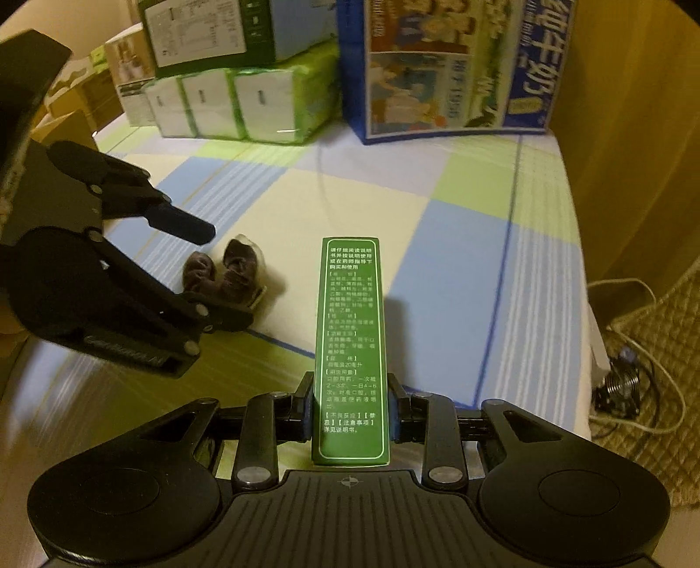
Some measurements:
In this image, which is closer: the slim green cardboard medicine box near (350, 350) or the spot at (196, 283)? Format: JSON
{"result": "slim green cardboard medicine box near (350, 350)"}
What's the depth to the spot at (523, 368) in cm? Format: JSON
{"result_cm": 19.0}
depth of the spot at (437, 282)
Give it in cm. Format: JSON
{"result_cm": 22.9}
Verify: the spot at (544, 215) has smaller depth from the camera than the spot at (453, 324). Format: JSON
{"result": false}
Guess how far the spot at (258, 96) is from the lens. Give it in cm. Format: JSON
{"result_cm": 29.4}
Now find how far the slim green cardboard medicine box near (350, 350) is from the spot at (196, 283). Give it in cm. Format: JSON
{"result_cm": 12.6}
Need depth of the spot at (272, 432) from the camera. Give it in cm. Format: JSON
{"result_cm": 7.5}
